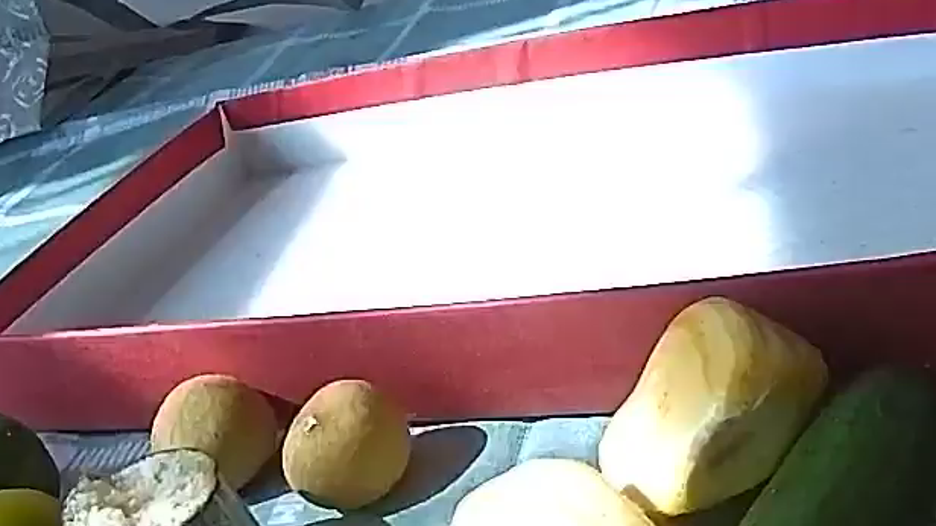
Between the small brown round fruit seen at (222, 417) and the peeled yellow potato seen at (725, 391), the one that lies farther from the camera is the small brown round fruit.
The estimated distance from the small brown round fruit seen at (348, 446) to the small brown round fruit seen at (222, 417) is 3.7 cm.
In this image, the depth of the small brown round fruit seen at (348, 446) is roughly 23.4 cm.
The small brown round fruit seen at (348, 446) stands 2.2 cm high.
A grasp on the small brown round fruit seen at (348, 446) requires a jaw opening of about 2.6 cm.
